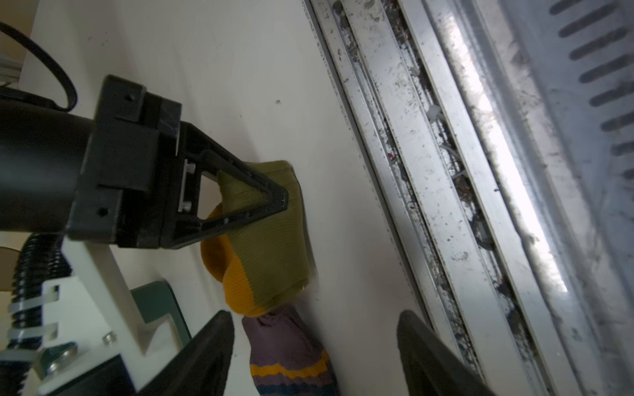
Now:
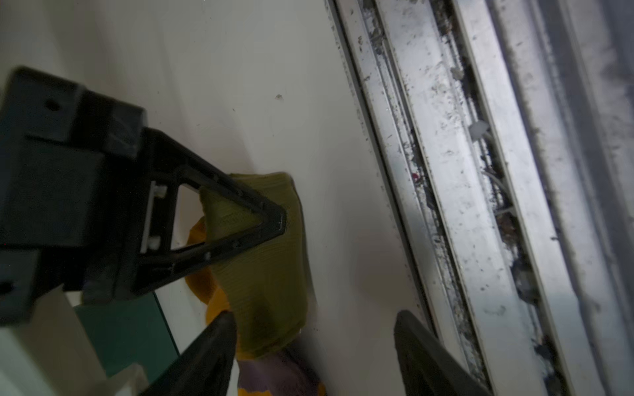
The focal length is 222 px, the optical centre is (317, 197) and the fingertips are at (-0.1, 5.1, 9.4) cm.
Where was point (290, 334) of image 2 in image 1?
[294, 289]
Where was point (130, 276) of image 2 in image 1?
[171, 228]
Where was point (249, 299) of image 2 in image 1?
[259, 260]
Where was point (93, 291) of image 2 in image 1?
[146, 237]
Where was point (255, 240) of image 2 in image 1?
[263, 212]
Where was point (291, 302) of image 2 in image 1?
[294, 266]
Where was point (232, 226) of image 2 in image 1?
[244, 201]
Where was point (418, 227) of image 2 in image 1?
[395, 196]
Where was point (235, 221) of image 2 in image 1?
[246, 197]
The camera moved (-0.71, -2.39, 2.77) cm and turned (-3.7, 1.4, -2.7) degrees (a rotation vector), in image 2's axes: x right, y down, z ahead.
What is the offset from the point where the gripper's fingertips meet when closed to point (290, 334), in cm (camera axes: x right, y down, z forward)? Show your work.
Same point in image 1: (294, 289)
Lens distortion: small
Without the rotation = (294, 289) rotated by (3.7, -1.4, 2.7) degrees = (285, 272)
Disparity in y = 272 - 334 = -62 px
Pixels from centre = 272 - 197 = 75 px
Depth = (focal length × move down - pixels from centre × move ahead) / disparity = (222 × (-2.39) - 75 × 2.77) / (-62) = (-530.58 - 207.75) / (-62) = -738.33 / (-62) = 11.9 cm
Right of the camera ≈ -1.5 cm
Down from the camera ≈ 6.9 cm
From the fingertips = (right, down, depth) - fingertips = (-1.5, 6.9, 11.9) - (-0.1, 5.1, 9.4) = (-1.4, 1.8, 2.5) cm
Between the fingers? no
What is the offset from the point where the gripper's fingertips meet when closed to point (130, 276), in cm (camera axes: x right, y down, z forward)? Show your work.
Same point in image 1: (171, 228)
Lens distortion: small
Without the rotation = (171, 228) rotated by (3.7, -1.4, 2.7) degrees = (163, 207)
Disparity in y = 207 - 276 = -69 px
Pixels from centre = 207 - 197 = 10 px
Depth = (focal length × move down - pixels from centre × move ahead) / disparity = (222 × (-2.39) - 10 × 2.77) / (-69) = (-530.58 - 27.7) / (-69) = -558.28 / (-69) = 8.1 cm
Right of the camera ≈ -6.9 cm
Down from the camera ≈ 2.7 cm
From the fingertips = (right, down, depth) - fingertips = (-6.9, 2.7, 8.1) - (-0.1, 5.1, 9.4) = (-6.8, -2.4, -1.3) cm
Between the fingers? no
